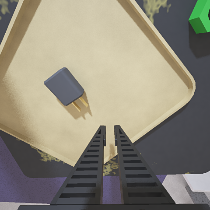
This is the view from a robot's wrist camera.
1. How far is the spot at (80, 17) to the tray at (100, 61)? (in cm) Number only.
4.9
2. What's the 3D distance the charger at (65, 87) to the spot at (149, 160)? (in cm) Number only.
21.8
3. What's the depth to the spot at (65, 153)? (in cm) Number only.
22.5
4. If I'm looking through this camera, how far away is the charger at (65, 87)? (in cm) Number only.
14.1
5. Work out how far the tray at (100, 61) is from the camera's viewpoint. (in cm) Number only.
14.5
